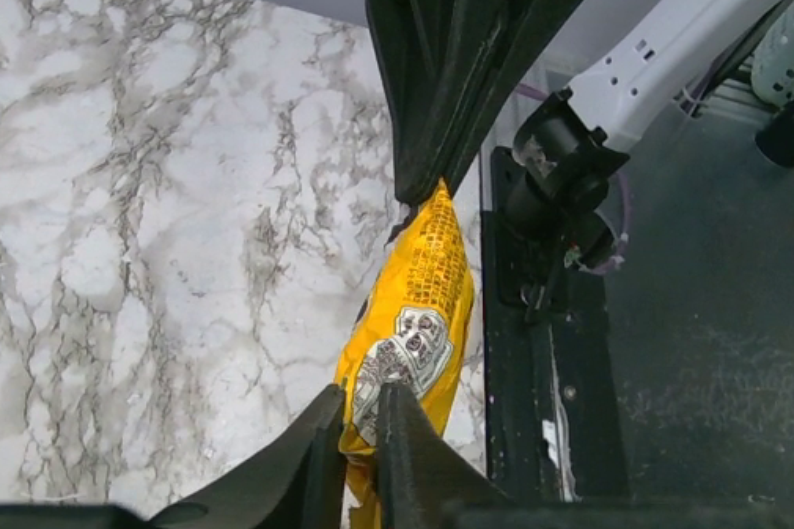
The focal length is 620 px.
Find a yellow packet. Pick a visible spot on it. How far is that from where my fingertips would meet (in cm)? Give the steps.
Where the fingertips would meet: pixel (364, 398), depth ≈ 14.9 cm
Yellow packet: pixel (411, 332), depth ≈ 15.3 cm
Ahead = object depth - fingertip depth = 15.3 - 14.9 = 0.4 cm
Right of the fingertips ≈ 1.1 cm
Down from the fingertips ≈ -1.6 cm
Total distance = sqrt(ahead^2 + right^2 + down^2) = sqrt(0.4^2 + 1.1^2 + (-1.6)^2) = 2.0 cm
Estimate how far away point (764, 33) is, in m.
0.797
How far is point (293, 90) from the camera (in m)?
0.642
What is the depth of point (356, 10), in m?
0.733
